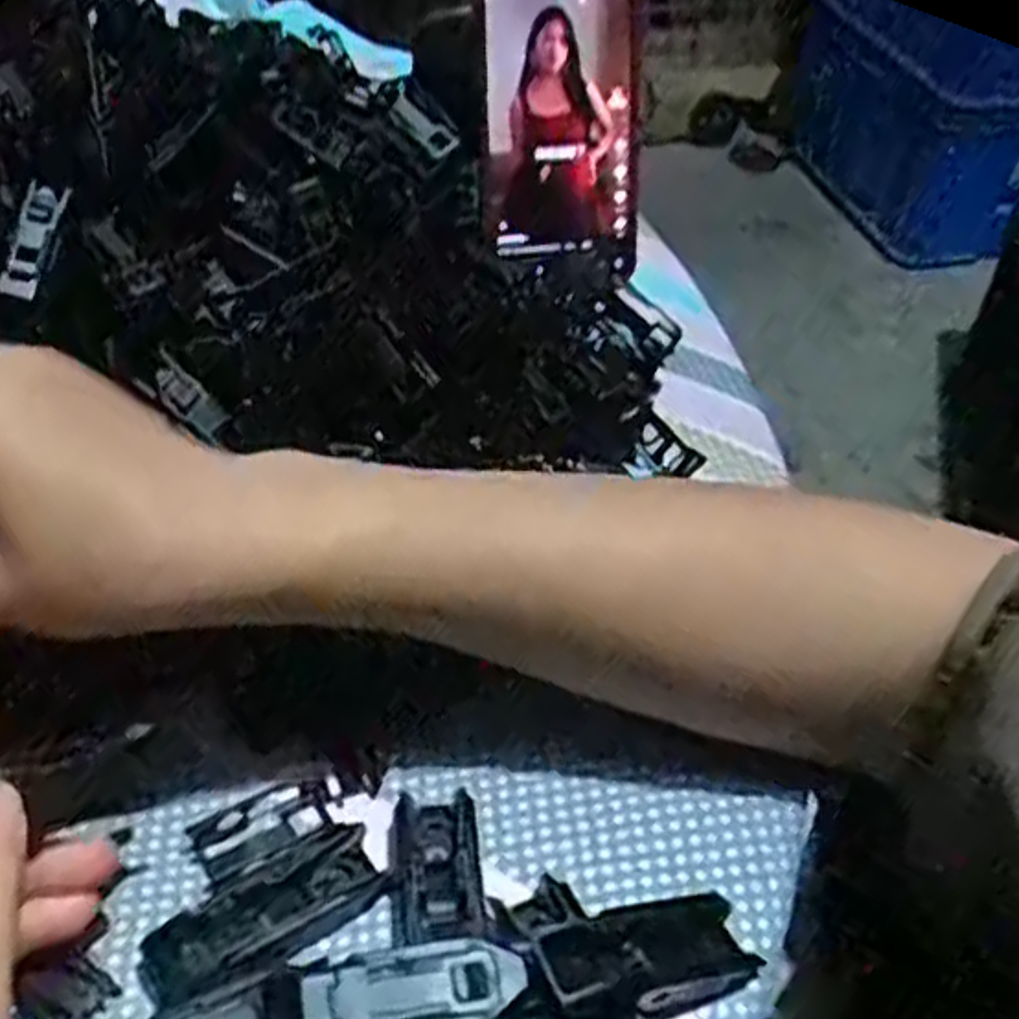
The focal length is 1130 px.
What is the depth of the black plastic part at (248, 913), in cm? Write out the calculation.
Edges: (143, 986), (370, 859)
Physical size: about 7.0 cm
Apparent size = sqrt((370 - 143)^2 + (986 - 859)^2) = 260 px
Distance = focal length * physical size / apparent size = 1130 * 7.0 / 260 = 30.4 cm
